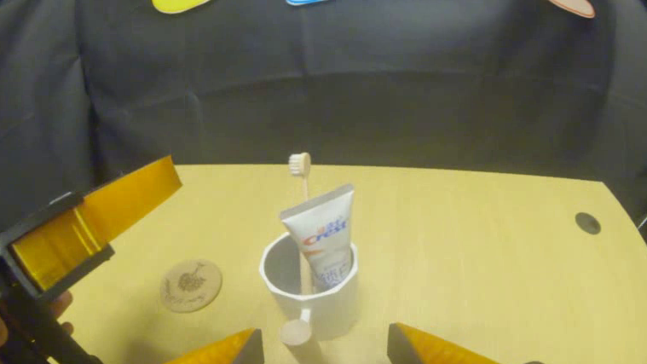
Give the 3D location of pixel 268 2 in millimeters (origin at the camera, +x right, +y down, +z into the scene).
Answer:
(-109, -421, 439)

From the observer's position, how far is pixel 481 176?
44.2 centimetres

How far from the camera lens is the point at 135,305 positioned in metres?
0.27

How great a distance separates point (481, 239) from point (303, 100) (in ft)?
1.40

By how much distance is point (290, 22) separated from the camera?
1.486 feet

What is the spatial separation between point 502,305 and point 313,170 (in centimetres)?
41.7

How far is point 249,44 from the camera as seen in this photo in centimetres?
50.2

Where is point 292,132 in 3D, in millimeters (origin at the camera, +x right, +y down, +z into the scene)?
(-65, -120, 576)

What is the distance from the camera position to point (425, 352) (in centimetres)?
9.7

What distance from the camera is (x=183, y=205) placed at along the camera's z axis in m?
0.48

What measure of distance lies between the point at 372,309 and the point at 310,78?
0.46 metres

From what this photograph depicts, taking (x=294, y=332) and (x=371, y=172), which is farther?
(x=371, y=172)

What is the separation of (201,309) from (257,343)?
7.46 inches

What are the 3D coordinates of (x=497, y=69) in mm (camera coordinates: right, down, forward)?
(296, -228, 367)

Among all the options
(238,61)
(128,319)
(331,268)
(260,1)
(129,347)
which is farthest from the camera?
(238,61)

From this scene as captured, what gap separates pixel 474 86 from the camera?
0.40 metres

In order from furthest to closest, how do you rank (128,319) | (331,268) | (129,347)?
(128,319) → (129,347) → (331,268)

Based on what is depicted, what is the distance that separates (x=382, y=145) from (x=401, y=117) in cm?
7.6

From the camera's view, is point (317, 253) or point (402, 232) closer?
point (317, 253)

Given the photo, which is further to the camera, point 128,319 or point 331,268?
point 128,319

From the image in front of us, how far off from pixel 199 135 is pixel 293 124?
0.28m

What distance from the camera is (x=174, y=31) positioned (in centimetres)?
52.1

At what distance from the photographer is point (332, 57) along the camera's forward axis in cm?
46.6
